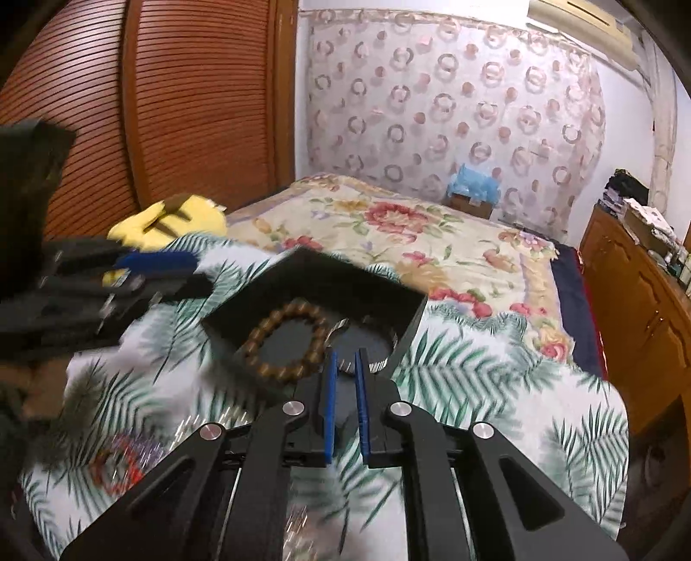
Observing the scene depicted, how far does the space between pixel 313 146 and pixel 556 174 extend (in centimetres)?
195.8

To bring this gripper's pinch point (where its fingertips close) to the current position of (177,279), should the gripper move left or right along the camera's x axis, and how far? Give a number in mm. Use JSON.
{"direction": "left", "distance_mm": 92}

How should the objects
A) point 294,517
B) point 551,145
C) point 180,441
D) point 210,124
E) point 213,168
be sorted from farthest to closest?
point 551,145 → point 213,168 → point 210,124 → point 180,441 → point 294,517

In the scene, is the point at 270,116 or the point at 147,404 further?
the point at 270,116

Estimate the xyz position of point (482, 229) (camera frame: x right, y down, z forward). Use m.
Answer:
(0.627, -0.280, 1.069)

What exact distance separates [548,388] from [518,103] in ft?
6.392

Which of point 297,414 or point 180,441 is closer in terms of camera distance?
point 297,414

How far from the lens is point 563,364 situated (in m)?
0.202

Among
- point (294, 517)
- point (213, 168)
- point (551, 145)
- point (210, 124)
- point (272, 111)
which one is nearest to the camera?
point (294, 517)

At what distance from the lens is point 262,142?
1.086m

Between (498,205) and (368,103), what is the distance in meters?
1.235

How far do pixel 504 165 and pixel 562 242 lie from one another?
2.445 ft

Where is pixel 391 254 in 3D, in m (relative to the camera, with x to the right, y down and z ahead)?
(0.155, -0.120, 0.863)

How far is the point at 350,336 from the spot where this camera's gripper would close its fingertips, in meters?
0.110

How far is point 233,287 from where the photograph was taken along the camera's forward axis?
0.290 metres

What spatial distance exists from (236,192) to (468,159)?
1565 mm

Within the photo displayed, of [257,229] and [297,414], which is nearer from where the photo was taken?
[297,414]

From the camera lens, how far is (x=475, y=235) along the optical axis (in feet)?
3.365

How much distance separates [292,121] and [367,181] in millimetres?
801

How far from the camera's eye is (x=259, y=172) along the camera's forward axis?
3.796 feet

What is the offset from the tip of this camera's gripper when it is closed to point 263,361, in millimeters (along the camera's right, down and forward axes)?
(-69, 22, 80)

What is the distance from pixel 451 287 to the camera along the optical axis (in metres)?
0.740

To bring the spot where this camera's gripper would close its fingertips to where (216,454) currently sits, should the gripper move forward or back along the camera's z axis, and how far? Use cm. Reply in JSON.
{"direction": "back", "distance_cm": 7.3}

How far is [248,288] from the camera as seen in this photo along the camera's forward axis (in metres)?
0.208

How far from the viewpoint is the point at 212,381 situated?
197 mm

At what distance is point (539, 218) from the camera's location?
1518mm

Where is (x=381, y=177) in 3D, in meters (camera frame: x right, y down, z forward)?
(0.296, -0.902, 1.966)
